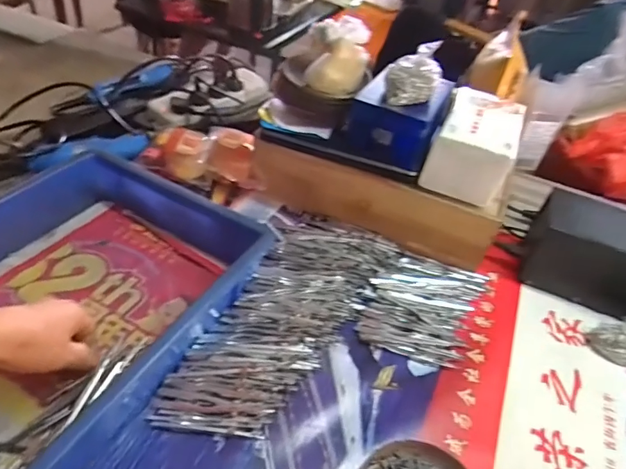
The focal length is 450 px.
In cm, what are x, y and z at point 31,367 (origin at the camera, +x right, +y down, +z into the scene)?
(-21.6, 10.2, 34.7)

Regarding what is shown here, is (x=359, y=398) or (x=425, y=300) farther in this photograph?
(x=425, y=300)

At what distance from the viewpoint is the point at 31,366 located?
346 millimetres

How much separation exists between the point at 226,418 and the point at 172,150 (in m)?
0.388

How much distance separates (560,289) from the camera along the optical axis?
0.588 metres

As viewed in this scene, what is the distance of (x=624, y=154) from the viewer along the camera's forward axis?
74.9cm

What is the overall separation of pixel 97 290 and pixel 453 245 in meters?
0.434

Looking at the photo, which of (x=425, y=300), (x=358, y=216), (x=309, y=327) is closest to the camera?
(x=309, y=327)

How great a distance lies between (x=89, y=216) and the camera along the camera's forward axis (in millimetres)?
599

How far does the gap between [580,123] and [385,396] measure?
27.67 inches

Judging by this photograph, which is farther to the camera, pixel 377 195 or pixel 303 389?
pixel 377 195

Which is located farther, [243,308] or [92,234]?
[92,234]

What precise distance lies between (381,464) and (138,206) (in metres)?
0.441

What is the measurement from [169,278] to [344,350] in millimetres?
223

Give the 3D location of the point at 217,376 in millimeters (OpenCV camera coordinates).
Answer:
(-93, 138, 440)

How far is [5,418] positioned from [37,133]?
1.448ft

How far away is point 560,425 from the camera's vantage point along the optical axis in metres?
0.464

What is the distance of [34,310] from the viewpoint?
353 mm

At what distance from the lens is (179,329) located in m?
0.409

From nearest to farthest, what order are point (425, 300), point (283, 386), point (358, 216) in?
1. point (283, 386)
2. point (425, 300)
3. point (358, 216)

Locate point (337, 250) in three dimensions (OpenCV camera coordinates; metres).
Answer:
(0.031, 0.021, 0.591)

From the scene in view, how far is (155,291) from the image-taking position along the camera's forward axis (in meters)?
0.521

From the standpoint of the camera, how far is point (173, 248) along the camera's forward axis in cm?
57.0
